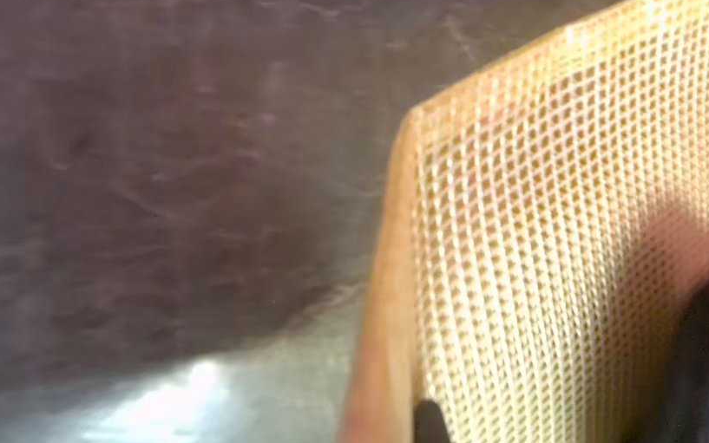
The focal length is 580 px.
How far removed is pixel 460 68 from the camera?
0.342 ft

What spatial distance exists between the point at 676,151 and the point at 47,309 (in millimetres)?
127

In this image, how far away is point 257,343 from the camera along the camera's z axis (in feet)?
0.36

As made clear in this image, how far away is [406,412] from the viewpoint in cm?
9.6

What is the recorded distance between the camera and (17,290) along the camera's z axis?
91 millimetres

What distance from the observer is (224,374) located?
0.11 m

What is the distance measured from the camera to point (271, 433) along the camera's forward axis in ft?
0.39

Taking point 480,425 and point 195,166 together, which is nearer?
point 195,166

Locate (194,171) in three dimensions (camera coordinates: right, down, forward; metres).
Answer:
(-0.024, -0.008, 0.093)

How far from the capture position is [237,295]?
0.10 m

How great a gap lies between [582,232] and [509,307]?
0.02m

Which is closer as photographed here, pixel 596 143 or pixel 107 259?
pixel 107 259

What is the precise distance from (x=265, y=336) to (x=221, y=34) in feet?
0.17

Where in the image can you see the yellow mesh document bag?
[664, 143]

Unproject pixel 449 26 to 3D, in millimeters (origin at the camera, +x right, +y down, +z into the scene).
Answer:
(17, -33, 100)

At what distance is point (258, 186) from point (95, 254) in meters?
0.03

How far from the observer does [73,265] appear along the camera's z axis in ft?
0.30
